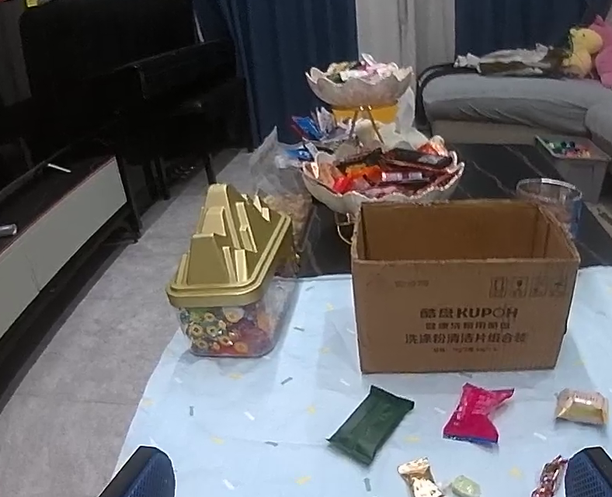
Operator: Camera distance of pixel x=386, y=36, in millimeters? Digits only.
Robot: 2552
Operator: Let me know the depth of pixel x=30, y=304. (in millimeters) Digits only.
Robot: 1306
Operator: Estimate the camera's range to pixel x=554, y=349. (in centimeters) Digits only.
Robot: 47.2
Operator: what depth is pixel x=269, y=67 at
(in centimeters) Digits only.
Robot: 273.5
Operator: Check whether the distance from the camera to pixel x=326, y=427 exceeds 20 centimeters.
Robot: yes
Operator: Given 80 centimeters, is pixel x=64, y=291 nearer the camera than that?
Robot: no
